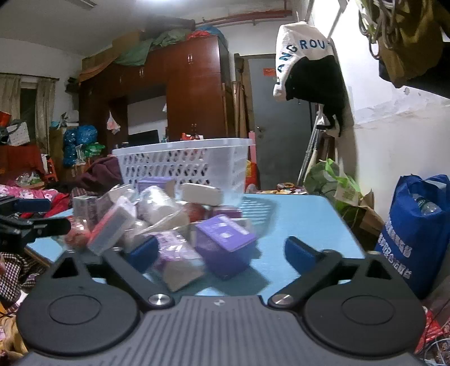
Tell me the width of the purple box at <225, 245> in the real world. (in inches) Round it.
around 2 inches
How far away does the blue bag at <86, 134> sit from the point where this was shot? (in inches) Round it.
around 106 inches
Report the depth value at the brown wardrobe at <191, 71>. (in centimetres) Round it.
around 238 centimetres
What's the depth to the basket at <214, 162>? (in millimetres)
around 335 millimetres
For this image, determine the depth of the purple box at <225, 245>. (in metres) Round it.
around 0.17 metres
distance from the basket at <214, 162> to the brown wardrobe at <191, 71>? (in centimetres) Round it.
around 254 centimetres
